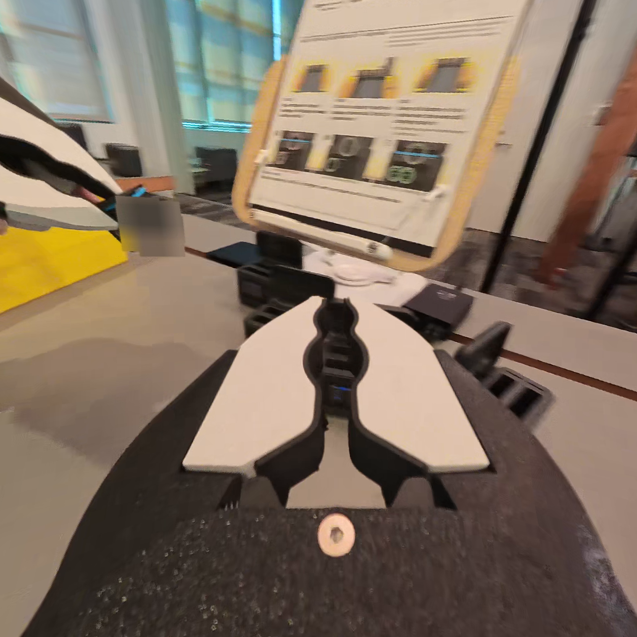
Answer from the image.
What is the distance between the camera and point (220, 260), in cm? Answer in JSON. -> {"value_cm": 57.6}
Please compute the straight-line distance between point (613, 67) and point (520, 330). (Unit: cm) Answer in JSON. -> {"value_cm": 372.2}
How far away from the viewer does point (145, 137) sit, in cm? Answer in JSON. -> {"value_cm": 378.4}
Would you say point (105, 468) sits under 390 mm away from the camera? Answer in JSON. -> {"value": true}
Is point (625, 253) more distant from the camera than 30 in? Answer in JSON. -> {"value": true}
